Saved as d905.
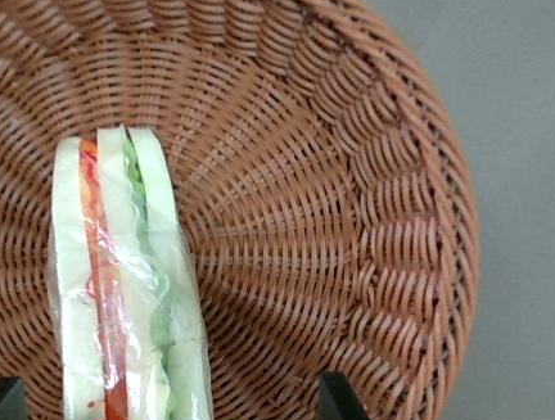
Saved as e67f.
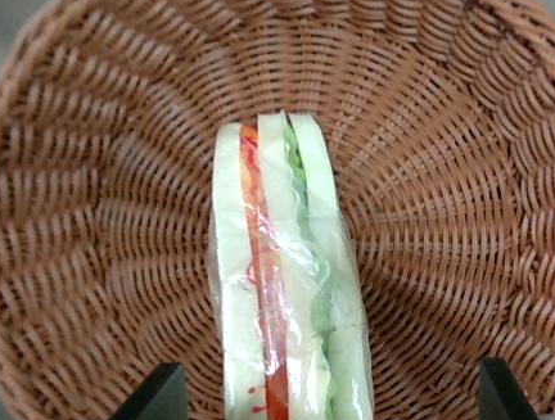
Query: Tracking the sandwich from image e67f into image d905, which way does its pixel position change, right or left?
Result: left
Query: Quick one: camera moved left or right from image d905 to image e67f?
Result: left
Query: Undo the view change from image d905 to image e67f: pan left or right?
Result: right
